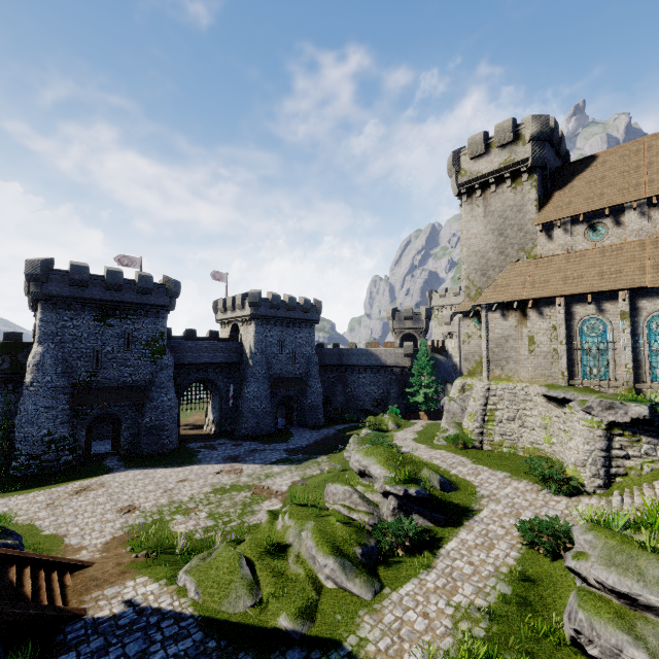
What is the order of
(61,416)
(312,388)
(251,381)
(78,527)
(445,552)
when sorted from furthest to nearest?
(312,388), (251,381), (61,416), (78,527), (445,552)

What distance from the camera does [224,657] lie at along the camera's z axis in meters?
7.82

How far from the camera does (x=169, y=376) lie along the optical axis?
33.5 m

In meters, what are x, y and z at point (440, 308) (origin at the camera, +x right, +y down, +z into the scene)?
(23.31, -4.44, 69.38)

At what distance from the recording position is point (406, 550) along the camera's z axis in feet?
37.9

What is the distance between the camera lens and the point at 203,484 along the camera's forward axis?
23.1 meters

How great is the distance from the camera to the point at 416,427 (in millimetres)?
32531

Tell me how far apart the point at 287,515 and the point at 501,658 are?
7.91 meters

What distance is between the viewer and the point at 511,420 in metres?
22.1

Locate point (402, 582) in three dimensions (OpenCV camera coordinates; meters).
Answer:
(2.22, 7.74, 10.09)

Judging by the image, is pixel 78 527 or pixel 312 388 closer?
pixel 78 527

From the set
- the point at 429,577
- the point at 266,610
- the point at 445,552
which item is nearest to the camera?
the point at 266,610

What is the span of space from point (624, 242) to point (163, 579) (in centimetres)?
2851

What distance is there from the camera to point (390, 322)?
53.6m

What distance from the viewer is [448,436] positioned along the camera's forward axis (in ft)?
76.4

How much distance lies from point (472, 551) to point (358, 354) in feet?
129

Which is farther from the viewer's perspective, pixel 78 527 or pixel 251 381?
pixel 251 381

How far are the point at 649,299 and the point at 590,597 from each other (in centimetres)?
1747

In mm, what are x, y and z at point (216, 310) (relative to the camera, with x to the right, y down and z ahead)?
(-16179, -2733, 47281)

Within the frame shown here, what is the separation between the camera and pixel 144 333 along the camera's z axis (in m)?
32.2

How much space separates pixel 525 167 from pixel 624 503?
23.3m

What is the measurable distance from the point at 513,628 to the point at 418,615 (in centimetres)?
236

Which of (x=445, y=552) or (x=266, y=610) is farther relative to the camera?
(x=445, y=552)
